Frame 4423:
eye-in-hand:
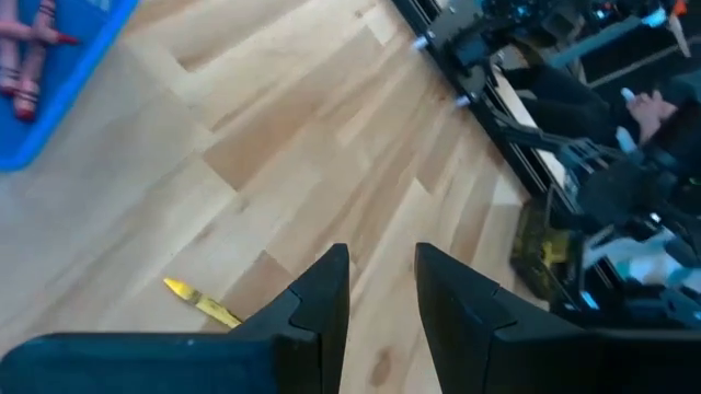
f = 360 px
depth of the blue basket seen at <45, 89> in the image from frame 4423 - 21.1 cm.
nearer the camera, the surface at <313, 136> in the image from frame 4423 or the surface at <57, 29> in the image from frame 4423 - The surface at <57, 29> in the image from frame 4423.
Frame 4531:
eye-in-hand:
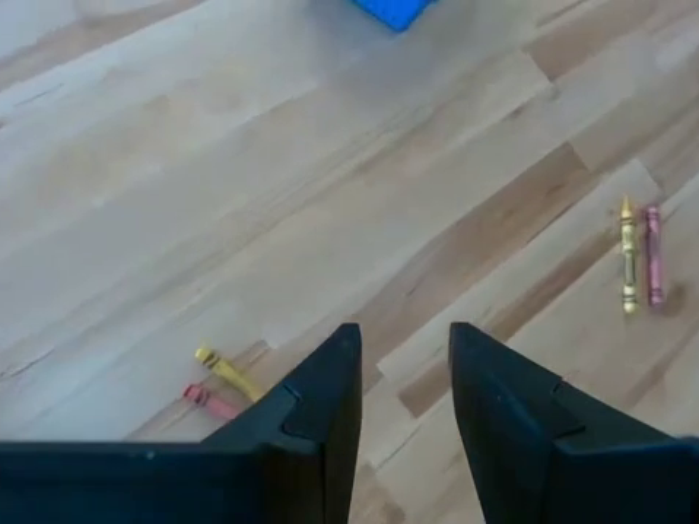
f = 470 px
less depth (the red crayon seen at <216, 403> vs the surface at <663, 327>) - The red crayon seen at <216, 403>.
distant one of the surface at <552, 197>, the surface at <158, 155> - The surface at <552, 197>.
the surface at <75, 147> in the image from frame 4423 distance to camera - 21.7 cm.
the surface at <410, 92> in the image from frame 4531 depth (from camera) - 34.6 cm.
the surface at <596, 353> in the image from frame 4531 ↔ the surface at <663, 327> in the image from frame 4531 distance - 6.6 cm.
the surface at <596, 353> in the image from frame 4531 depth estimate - 33.9 cm.
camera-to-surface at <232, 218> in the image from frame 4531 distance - 30.3 cm.
